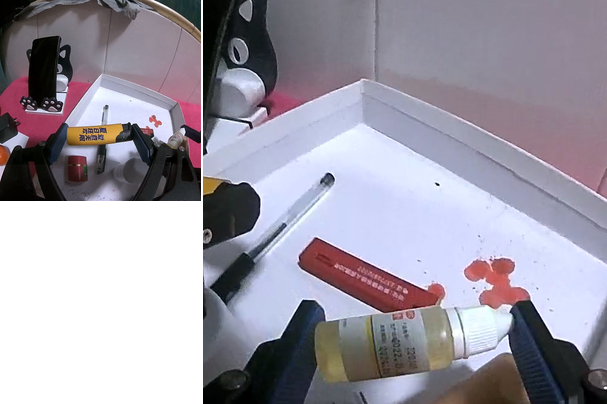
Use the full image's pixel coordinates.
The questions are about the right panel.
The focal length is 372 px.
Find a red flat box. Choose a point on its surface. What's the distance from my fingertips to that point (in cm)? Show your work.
Where the fingertips would meet: at (418, 311), depth ≈ 12.9 cm
Red flat box: at (369, 276), depth ≈ 18.7 cm
Ahead = object depth - fingertip depth = 18.7 - 12.9 = 5.8 cm
Right of the fingertips ≈ -2.5 cm
Down from the fingertips ≈ -0.2 cm
Total distance = sqrt(ahead^2 + right^2 + down^2) = sqrt(5.8^2 + (-2.5)^2 + (-0.2)^2) = 6.3 cm
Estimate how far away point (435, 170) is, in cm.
27.0
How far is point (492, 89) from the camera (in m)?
0.252
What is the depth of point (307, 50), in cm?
29.5
